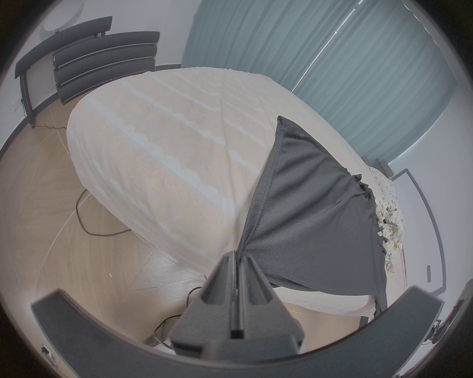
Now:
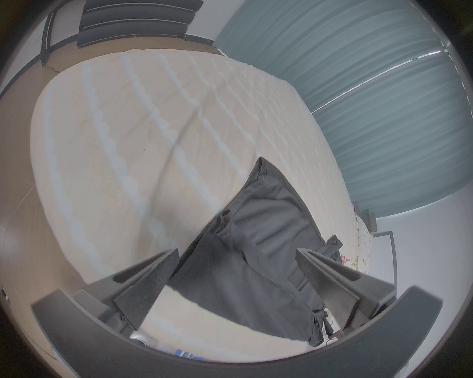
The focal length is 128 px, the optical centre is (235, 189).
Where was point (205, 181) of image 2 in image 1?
[249, 131]
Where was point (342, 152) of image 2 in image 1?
[332, 116]
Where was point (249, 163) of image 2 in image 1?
[269, 123]
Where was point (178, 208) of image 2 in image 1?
[242, 145]
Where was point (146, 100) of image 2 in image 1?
[185, 95]
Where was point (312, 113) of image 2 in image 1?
[292, 91]
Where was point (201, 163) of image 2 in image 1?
[241, 123]
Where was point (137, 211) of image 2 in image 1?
[218, 146]
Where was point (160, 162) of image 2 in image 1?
[217, 122]
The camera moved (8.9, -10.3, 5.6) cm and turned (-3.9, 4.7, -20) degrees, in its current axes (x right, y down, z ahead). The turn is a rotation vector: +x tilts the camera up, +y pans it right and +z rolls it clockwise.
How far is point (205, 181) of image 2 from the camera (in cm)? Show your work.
In image 1: (249, 131)
Lens distortion: small
With the camera's turn undone = (249, 131) rotated by (3.9, -4.7, 20) degrees = (260, 128)
Disparity in x = 260 - 205 = 55 px
Pixels from centre = 260 - 235 = 25 px
Depth = (focal length * move right - pixels from centre * move ahead) / disparity = (128 * 8.9 - 25 * 5.6) / 55 = (1139.2 - 140) / 55 = 999.2 / 55 = 18.2 cm
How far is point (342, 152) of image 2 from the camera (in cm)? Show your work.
In image 1: (332, 116)
Lens distortion: too large to triangulate
Depth ~ 116.8 cm
